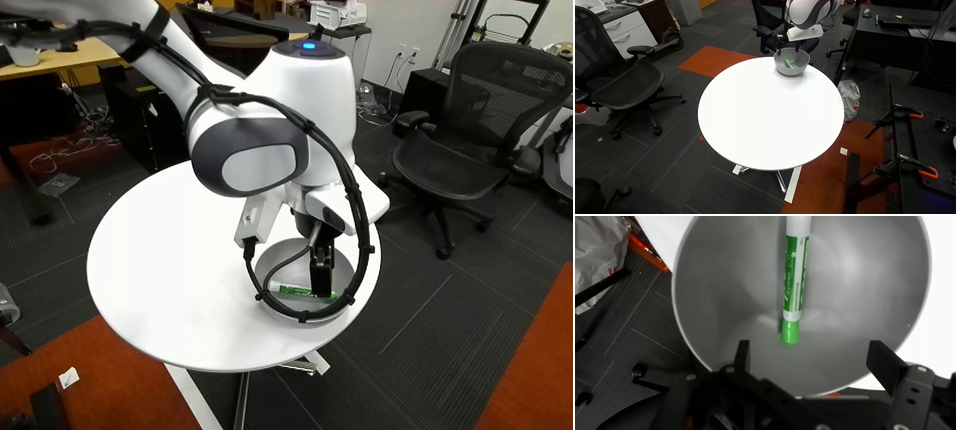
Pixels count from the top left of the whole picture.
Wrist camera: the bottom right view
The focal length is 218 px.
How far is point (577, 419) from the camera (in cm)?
144.3
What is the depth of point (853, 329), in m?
0.20
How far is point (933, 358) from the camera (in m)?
0.28
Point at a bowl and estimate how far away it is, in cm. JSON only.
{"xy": [861, 305], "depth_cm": 19.8}
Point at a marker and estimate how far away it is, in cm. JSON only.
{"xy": [795, 279], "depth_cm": 18.3}
